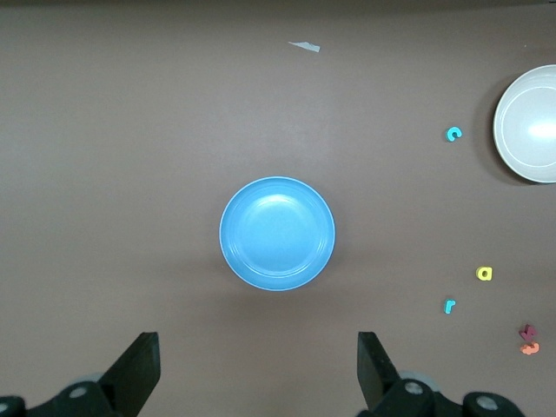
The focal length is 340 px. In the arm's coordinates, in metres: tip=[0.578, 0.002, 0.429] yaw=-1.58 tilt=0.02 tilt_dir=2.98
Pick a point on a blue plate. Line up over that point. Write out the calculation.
Blue plate: at (275, 232)
Going straight down, the gripper lands at: (275, 222)
Offset right in the picture ≈ -0.001 m
Offset up in the picture ≈ -0.017 m
Picture right, in the arm's axes = (cos(yaw), sin(yaw)) = (cos(-1.58), sin(-1.58)) = (-0.009, -1.000)
Picture up, in the arm's axes = (-sin(yaw), cos(yaw)) = (1.000, -0.009)
Move = offset right · picture right + offset up · picture up = -0.001 · (-0.009, -1.000) + (-0.017) · (1.000, -0.009) = (-0.017, 0.001) m
New position = tip + move = (0.578, 0.002) + (-0.017, 0.001) = (0.561, 0.003) m
Distance to move = √((-0.017)² + 0.001²) = 0.017 m
Already lined up (within 0.02 m)? 0.017 < 0.02, so yes
